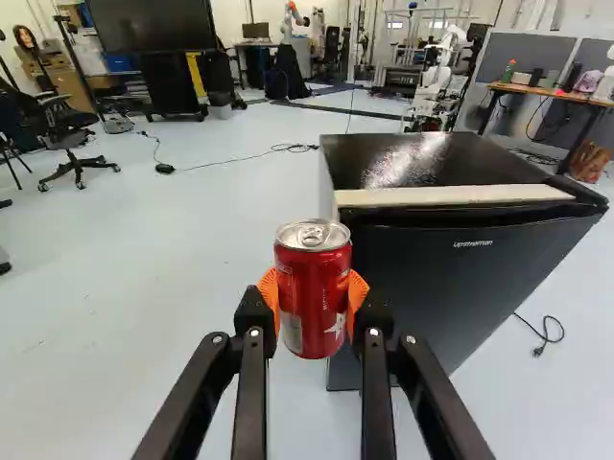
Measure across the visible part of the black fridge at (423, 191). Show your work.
Actual span: about 57.9 cm
Opposite edges: (362, 134), (532, 292)
Span in the image = sqrt((532 - 362)^2 + (292 - 134)^2) = 232 px
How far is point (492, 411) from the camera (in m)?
0.837
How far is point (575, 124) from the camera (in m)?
2.424
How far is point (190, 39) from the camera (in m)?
2.843
